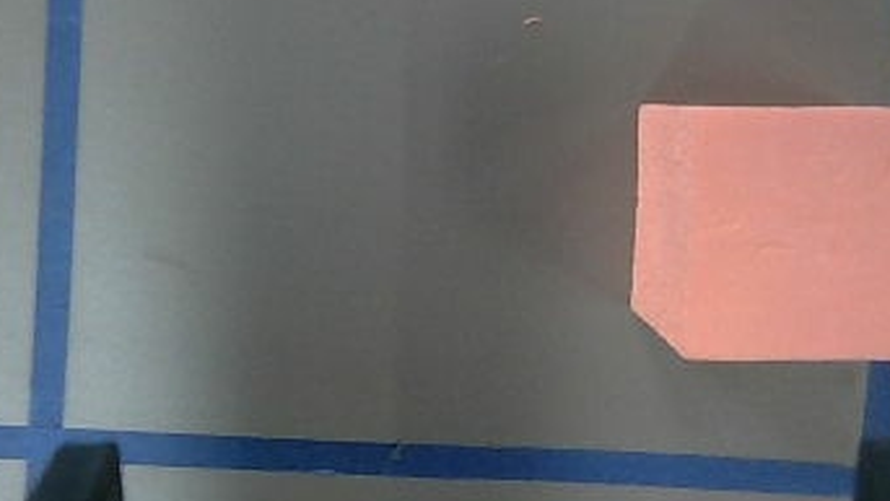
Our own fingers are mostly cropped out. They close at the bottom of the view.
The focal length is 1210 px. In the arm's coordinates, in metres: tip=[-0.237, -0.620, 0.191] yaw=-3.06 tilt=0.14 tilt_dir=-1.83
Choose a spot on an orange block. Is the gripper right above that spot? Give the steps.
Orange block: pixel (787, 224)
Where the gripper would land: (423, 270)
Error right in the image ≈ 0.084 m
Error up in the image ≈ 0.017 m
Image right, in the arm's axes = (cos(yaw), sin(yaw)) = (cos(-3.06), sin(-3.06)) = (-0.997, -0.082)
Image up, in the arm's axes = (-sin(yaw), cos(yaw)) = (0.082, -0.997)
Move = error right * image right + error up * image up = 0.084 * (-0.997, -0.082) + 0.017 * (0.082, -0.997) = (-0.082, -0.024) m
Target = tip + move = (-0.237, -0.620) + (-0.082, -0.024) = (-0.319, -0.644) m
Distance to move = sqrt((-0.082)^2 + (-0.024)^2) = 0.085 m
Lined up (within 0.02 m)? 0.085 >= 0.02, so no
